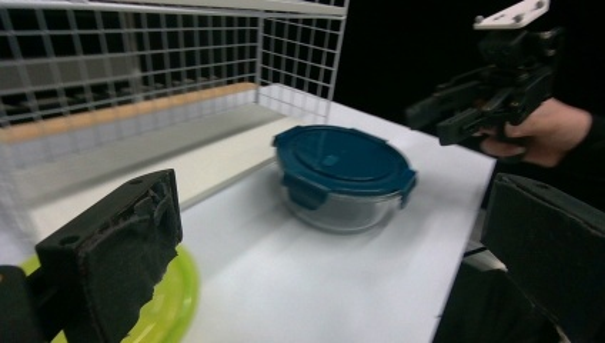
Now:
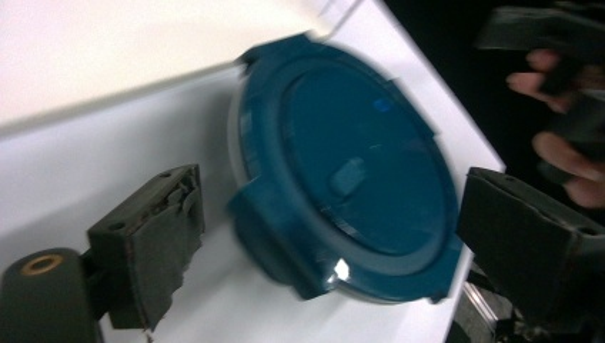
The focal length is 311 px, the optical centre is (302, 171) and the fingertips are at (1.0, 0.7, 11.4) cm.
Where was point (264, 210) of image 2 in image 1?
[293, 174]
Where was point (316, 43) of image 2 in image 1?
[304, 127]
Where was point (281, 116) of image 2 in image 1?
[293, 151]
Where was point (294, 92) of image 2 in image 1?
[297, 143]
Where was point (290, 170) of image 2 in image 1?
[301, 163]
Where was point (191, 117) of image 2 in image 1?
[262, 184]
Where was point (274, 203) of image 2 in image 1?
[296, 172]
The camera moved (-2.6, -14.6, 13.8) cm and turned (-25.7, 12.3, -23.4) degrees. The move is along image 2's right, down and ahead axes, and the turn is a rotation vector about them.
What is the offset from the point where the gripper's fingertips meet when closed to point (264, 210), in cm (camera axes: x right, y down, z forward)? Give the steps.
Match in image 1: (293, 174)
Lens distortion: small
Without the rotation = (293, 174) rotated by (25.7, -12.3, 23.4) degrees = (252, 7)
Parallax in y = 7 − 210 = -203 px
Pixels from centre = 7 − 171 = -164 px
Depth = (focal length × move down − pixels from centre × move ahead) ÷ parallax = (311 × (-14.6) − (-164) × 13.8) ÷ (-203) = (-4540.6 − (-2263.2)) ÷ (-203) = -2277.4 ÷ (-203) = 11.2 cm
Right of the camera = (x − centre x) × depth ÷ focal length = (264 − 302) × 11.2 ÷ 311 = -1.4 cm
Down from the camera = (y − centre y) × depth ÷ focal length = (210 − 171) × 11.2 ÷ 311 = 1.4 cm
From the fingertips = (right, down, depth) − fingertips = (-1.4, 1.4, 11.2) − (1.0, 0.7, 11.4) = (-2.4, 0.7, -0.2) cm
Is that point where the fingertips would close? maybe
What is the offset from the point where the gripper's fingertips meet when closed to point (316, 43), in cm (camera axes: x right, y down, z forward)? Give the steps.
Match in image 1: (304, 127)
Lens distortion: small
Without the rotation = (304, 127) rotated by (25.7, -12.3, 23.4) degrees = (285, -45)
Parallax in y = -45 − 43 = -88 px
Pixels from centre = -45 − 171 = -216 px
Depth = (focal length × move down − pixels from centre × move ahead) ÷ parallax = (311 × (-14.6) − (-216) × 13.8) ÷ (-88) = (-4540.6 − (-2980.8)) ÷ (-88) = -1559.8 ÷ (-88) = 17.7 cm
Right of the camera = (x − centre x) × depth ÷ focal length = (316 − 302) × 17.7 ÷ 311 = 0.8 cm
Down from the camera = (y − centre y) × depth ÷ focal length = (43 − 171) × 17.7 ÷ 311 = -7.3 cm
From the fingertips = (right, down, depth) − fingertips = (0.8, -7.3, 17.7) − (1.0, 0.7, 11.4) = (-0.2, -8.0, 6.3) cm
Is that point where the fingertips would close? no
